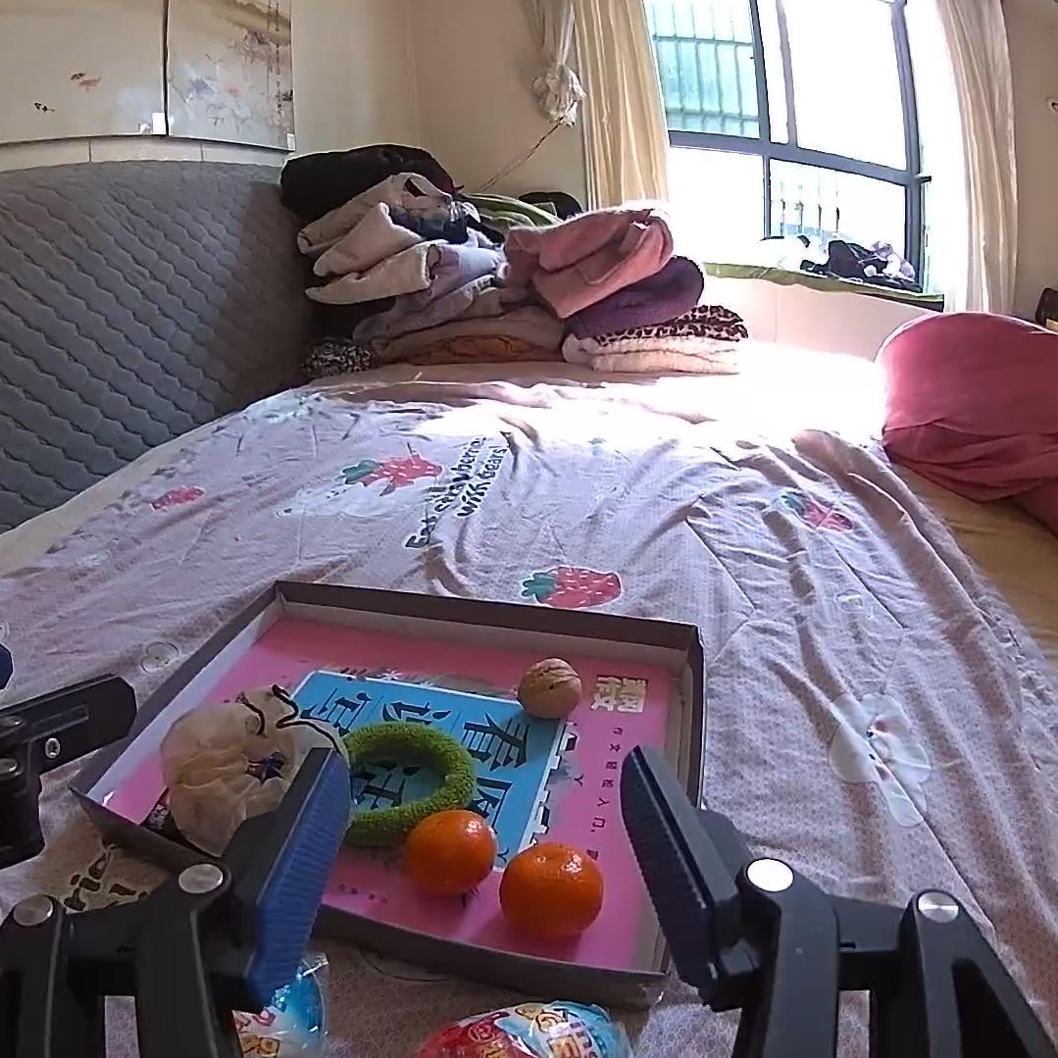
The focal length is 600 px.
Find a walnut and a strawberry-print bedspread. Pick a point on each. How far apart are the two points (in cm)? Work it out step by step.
Walnut: at (552, 689), depth ≈ 31.9 cm
Strawberry-print bedspread: at (895, 742), depth ≈ 28.2 cm
Offset in the image plane ≈ 20.2 cm
Depth offset = 31.9 - 28.2 = 3.7 cm
Distance = sqrt(offset in the image plane^2 + depth offset^2) = sqrt(20.2^2 + 3.7^2) = 20.5 cm
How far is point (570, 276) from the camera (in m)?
1.06
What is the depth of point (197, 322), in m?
0.98
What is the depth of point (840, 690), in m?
0.32
